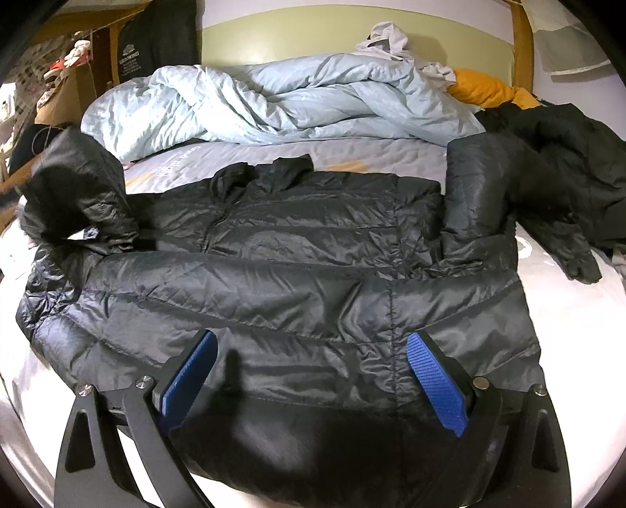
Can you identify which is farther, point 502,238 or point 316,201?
point 316,201

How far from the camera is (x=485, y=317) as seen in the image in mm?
112

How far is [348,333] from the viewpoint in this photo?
0.450ft

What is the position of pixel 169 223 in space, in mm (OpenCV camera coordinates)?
(-190, -54, 277)

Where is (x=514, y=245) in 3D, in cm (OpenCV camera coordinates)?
(21.4, -2.0, 18.8)

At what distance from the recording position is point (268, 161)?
19.38 inches

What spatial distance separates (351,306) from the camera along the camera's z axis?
143mm

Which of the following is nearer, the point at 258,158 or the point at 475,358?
the point at 475,358

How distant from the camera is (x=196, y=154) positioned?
0.596 meters

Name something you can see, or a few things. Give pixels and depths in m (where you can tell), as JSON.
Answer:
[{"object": "green headboard", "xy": [313, 27]}, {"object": "crumpled light blue duvet", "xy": [273, 98], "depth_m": 0.568}, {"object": "orange pillow", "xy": [485, 89]}, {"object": "black quilted puffer jacket", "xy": [297, 266], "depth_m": 0.162}]

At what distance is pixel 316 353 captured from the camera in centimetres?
12.8

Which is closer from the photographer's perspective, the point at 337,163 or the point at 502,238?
the point at 502,238

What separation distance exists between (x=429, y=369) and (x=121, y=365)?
167 millimetres

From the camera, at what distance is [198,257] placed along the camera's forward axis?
0.160 meters

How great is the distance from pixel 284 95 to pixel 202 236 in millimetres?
553

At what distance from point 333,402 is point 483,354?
3.43 inches

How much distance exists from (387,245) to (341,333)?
111 mm

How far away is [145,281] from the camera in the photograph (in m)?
0.144
